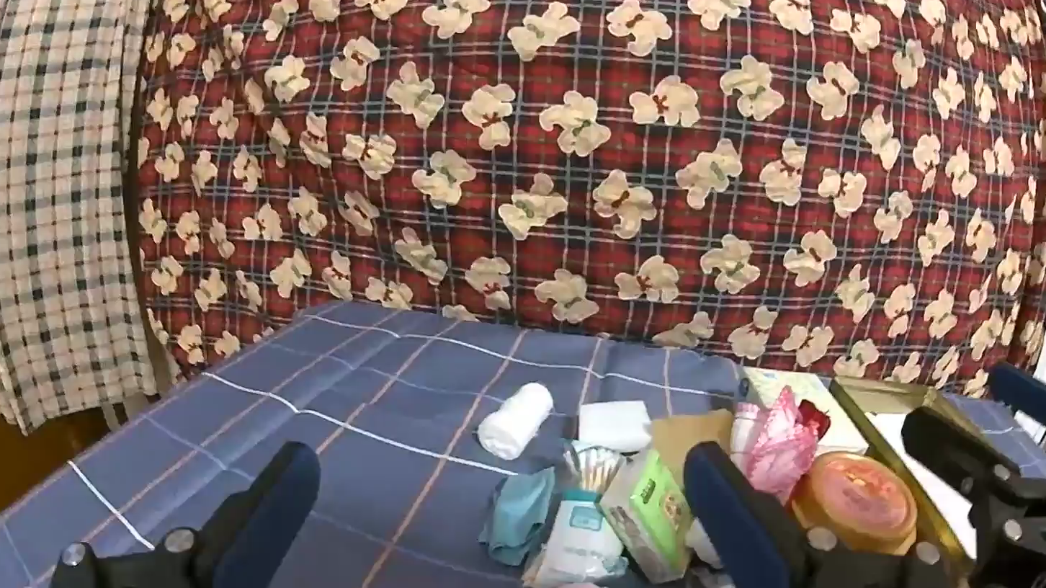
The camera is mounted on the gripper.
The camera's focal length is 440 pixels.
Question: In the image, to move the teal cloth at x=519, y=512 to the white roll, is the direction down or up?
Answer: up

Question: in the image, relative to the teal cloth at x=519, y=512, is the blue checked table cloth at x=259, y=424 left or right?
Answer: left

Question: The white sponge won't move. To reach it, does the wipes pack at x=580, y=540 go up or down in the image?
Answer: up

Question: Is the white roll small enough across to fit between gripper fingers set to 1.9 cm? Answer yes or no.
Answer: no

Question: To get to the blue checked table cloth at x=259, y=424 in this view, which way must the green tissue pack at x=648, y=505 slide, left or right?
Answer: left

